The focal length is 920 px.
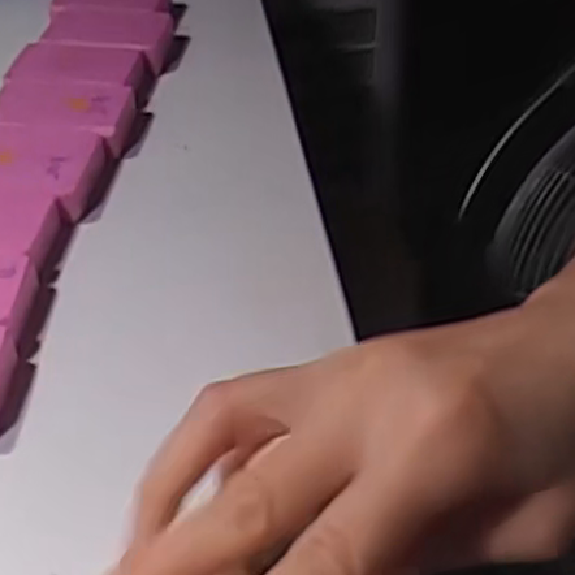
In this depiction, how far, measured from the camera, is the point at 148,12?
55.5cm

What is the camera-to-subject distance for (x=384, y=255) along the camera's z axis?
954 millimetres

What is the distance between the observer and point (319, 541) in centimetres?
18.8

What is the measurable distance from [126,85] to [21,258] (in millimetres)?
149

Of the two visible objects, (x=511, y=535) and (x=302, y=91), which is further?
(x=302, y=91)

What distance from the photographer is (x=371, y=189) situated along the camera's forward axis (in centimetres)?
92.3

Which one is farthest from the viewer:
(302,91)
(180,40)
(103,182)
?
(302,91)

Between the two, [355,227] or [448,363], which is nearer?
[448,363]

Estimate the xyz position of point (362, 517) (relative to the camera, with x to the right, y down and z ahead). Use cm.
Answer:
(1.5, 4.7, 18.9)

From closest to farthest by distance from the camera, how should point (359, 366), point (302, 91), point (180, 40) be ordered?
point (359, 366) → point (180, 40) → point (302, 91)

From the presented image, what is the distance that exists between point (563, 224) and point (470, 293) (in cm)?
11.9

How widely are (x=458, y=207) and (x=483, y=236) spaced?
4.2 centimetres

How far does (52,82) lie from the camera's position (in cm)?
48.8

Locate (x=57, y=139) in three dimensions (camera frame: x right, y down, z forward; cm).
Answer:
(-11.0, -7.1, 44.0)

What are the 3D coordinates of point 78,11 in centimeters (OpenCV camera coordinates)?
(-12.2, -16.1, 54.0)

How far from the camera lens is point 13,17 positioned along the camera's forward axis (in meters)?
0.662

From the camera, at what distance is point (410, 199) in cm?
94.7

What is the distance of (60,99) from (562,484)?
1.140 ft

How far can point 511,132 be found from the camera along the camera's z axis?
0.952 metres

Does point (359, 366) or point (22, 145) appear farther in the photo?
point (22, 145)

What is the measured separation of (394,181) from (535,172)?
152 millimetres

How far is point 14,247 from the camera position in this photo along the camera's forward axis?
0.377 metres

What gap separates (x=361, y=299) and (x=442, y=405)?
2.501ft
